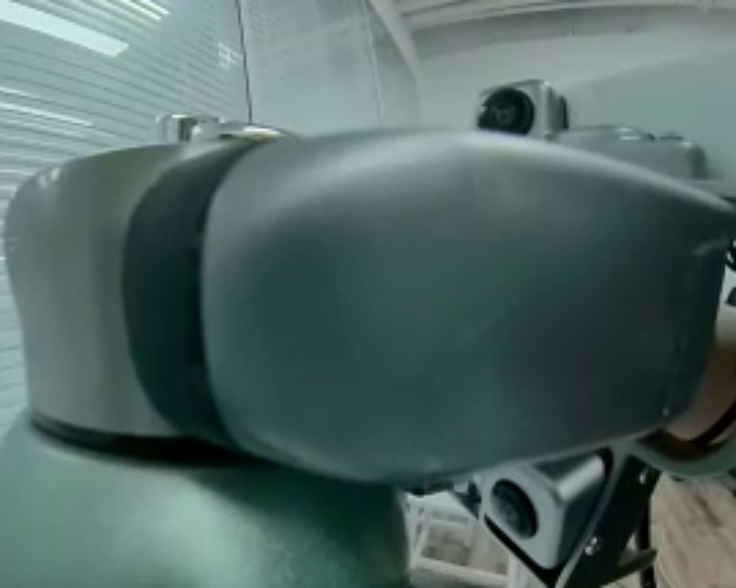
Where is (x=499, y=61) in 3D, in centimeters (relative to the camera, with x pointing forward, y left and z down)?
(302.9, -100.7, -161.3)

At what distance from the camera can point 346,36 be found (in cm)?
159.0

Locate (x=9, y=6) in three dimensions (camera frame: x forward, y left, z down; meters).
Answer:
(0.352, 0.387, -0.400)

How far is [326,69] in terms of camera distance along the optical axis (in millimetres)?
1354

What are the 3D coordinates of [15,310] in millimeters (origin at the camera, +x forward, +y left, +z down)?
(354, 390, 2)

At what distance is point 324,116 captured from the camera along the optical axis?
50.80 inches

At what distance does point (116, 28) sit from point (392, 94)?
74.38 inches

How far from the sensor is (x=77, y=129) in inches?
17.93

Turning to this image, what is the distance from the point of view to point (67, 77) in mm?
440

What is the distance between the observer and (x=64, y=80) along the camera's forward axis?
435 mm

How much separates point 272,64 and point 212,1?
0.24 metres

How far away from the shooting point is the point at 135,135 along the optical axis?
0.56 meters

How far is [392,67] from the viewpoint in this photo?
91.74 inches

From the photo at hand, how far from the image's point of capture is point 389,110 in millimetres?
2138
